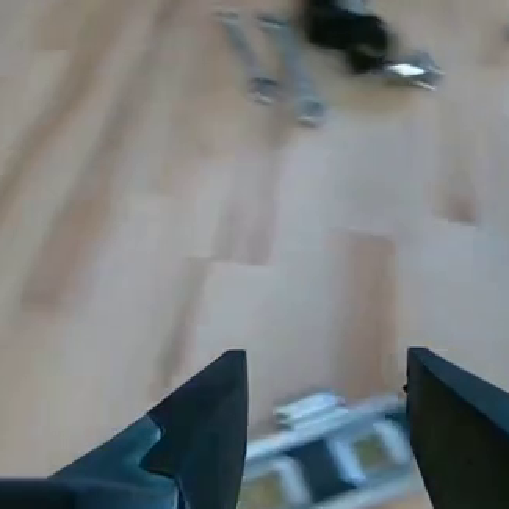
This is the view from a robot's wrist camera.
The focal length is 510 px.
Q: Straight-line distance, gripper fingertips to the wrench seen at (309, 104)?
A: 30.1 cm.
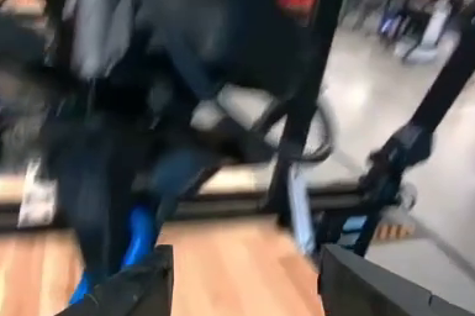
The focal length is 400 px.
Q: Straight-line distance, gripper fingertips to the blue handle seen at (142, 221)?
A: 8.1 cm.
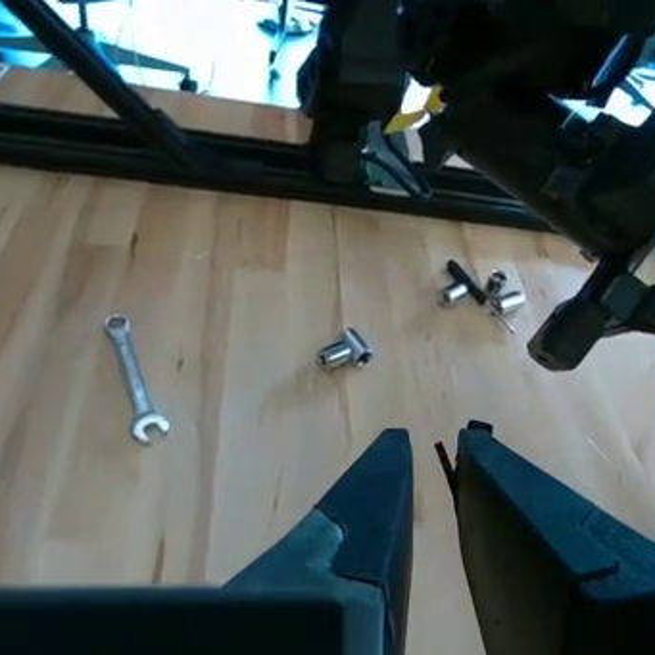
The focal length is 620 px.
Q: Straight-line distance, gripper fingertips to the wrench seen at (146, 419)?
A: 32.6 cm.
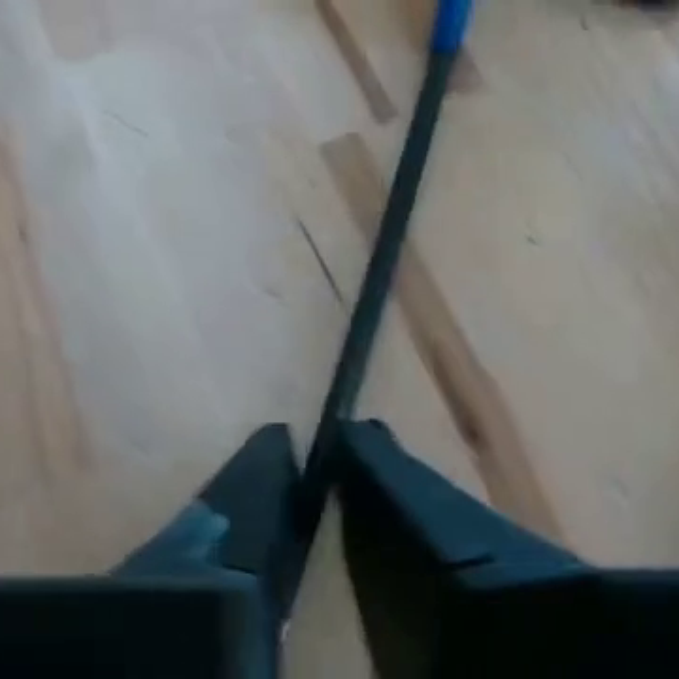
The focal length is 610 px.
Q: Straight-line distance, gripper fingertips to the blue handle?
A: 7.9 cm.
